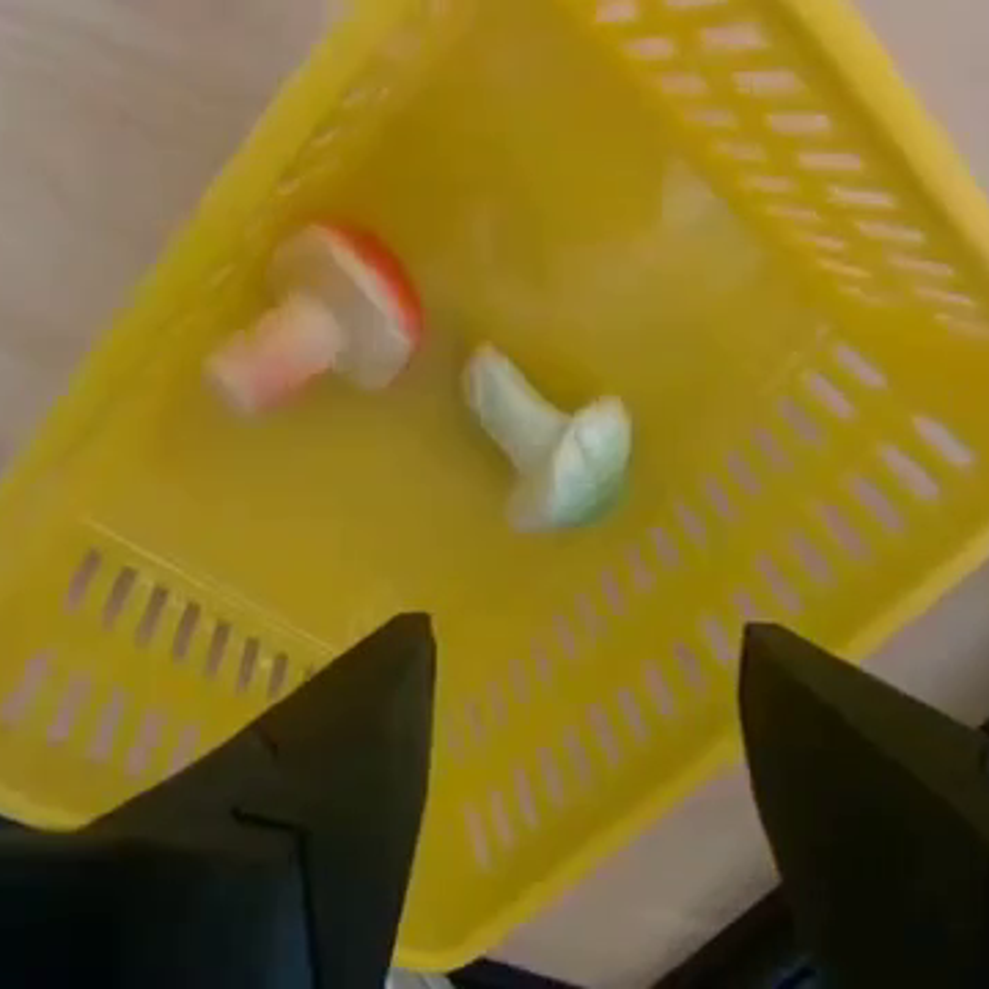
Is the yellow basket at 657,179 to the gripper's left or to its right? right
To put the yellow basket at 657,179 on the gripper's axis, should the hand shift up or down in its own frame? up
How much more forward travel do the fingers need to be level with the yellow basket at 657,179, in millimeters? 63 mm
